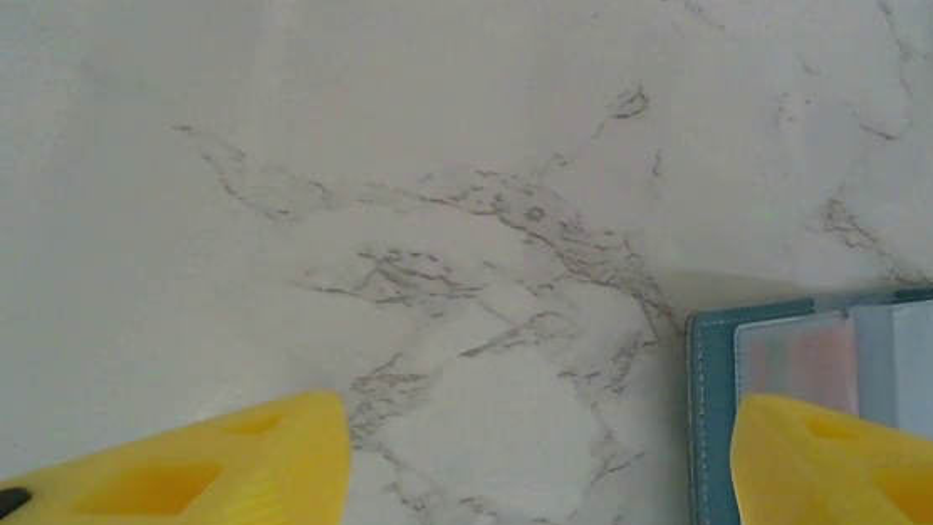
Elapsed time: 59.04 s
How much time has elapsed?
The elapsed time is 59.04 s.
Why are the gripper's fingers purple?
The gripper's fingers are not purple; they are yellow.
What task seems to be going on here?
The gripper seems to be handling or approaching an open wallet-like item on the surface, though the exact task isn't clear.
How far forward until the jaws are level with the teal wallet at (865, 368)?
Estimated 91 mm.
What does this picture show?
Two gripper fingers reach over a pale marble-patterned surface, with an open wallet-like item with clear pockets at the lower right.
sideways move needed to align with the teal wallet at (865, 368)?
From here, 102 mm to the right.
